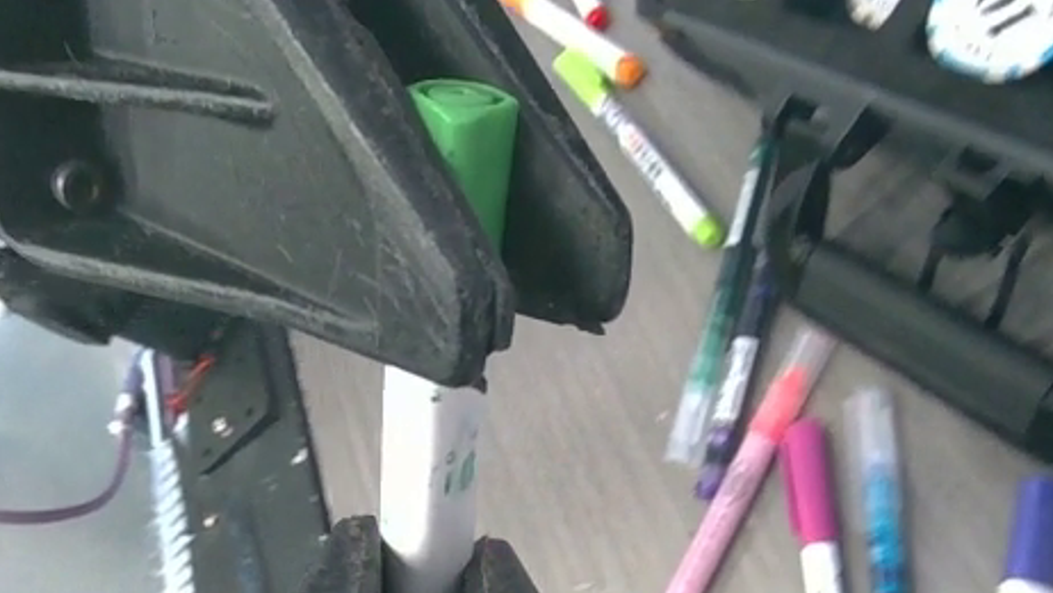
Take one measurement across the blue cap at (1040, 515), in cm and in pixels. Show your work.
Real span ≈ 2.9 cm
Opposite edges: (1030, 580), (1047, 477)
Span in the image = √((1047 - 1030)² + (580 - 477)²) = 104 px
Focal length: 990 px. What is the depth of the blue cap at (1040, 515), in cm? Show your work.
Depth = focal length · real span / span in the image = 990 · 2.9 / 104 = 27.6 cm
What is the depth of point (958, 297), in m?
0.301
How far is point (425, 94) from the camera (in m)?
0.113
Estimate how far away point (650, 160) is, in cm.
39.7
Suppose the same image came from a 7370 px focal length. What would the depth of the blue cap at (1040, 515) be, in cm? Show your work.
Depth = focal length · real span / span in the image = 7370 · 2.9 / 104 = 205.5 cm
